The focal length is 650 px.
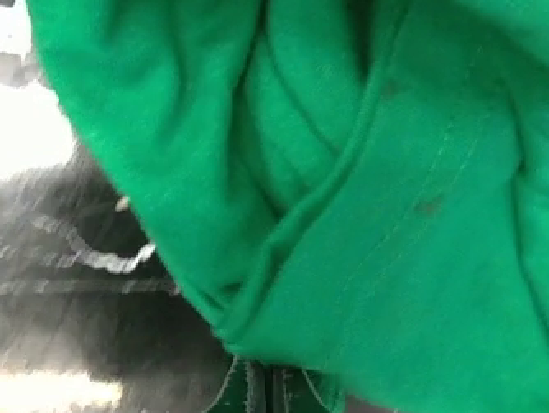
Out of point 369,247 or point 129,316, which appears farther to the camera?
point 129,316

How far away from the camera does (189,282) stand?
0.132 meters

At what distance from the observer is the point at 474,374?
0.159m

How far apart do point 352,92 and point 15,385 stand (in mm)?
104

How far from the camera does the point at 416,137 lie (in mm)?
127

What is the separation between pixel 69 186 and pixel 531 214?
4.05 inches

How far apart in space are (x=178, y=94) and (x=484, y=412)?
113mm

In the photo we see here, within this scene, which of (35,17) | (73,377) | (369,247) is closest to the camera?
(35,17)

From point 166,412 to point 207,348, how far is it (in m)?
0.020

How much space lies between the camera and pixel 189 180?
0.121 metres

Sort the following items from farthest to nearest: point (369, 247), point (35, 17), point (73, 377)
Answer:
point (73, 377)
point (369, 247)
point (35, 17)

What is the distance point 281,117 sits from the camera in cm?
12.8

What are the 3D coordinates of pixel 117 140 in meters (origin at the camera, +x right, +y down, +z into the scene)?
(-0.028, -0.012, 0.117)

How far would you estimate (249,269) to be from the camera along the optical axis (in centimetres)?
13.0

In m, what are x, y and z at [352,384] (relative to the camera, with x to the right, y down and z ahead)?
(0.018, 0.041, 0.146)

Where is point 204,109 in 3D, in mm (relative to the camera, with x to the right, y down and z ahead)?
(-13, -18, 122)

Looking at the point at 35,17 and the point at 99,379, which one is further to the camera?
the point at 99,379

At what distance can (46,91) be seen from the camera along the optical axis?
140 mm

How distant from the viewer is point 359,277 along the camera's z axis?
5.14 inches

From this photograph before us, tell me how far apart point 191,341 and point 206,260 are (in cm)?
3.9

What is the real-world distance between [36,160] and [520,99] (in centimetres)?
10.0

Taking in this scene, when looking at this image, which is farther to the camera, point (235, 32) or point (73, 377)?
point (73, 377)

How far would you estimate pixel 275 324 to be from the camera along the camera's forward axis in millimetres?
126
